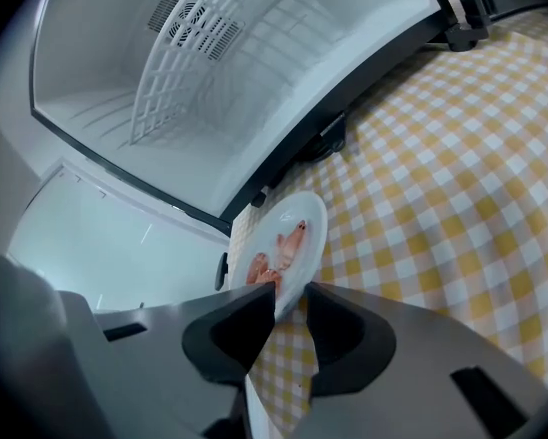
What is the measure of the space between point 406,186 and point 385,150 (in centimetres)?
3.9

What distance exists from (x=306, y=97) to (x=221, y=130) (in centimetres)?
26.3

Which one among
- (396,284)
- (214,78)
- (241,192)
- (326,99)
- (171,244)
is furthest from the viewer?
(171,244)

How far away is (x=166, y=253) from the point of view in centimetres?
115.3

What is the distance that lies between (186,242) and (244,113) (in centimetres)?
134.5

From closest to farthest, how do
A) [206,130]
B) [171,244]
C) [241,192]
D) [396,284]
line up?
[396,284] < [241,192] < [206,130] < [171,244]

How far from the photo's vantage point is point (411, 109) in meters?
0.08

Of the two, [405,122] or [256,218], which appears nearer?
[405,122]

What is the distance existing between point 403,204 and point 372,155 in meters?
0.05

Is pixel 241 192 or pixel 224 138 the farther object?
pixel 224 138

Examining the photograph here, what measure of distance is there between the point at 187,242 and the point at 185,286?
0.39 m

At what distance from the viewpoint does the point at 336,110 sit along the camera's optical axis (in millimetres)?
111

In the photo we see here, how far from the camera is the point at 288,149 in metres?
0.14

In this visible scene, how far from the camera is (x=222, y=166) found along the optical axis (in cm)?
27.5

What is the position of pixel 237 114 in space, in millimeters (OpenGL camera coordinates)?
(-84, 225, -283)

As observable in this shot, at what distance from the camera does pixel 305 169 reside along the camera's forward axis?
7.18 inches

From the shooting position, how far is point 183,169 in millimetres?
218

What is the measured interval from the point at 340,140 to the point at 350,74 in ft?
0.20

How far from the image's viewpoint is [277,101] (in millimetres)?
245

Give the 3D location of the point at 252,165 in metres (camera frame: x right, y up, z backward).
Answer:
(-0.025, 0.061, -0.164)

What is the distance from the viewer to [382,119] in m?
0.10

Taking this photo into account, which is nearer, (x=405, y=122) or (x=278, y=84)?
(x=405, y=122)

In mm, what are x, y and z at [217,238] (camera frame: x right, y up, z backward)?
(-585, -199, -1537)
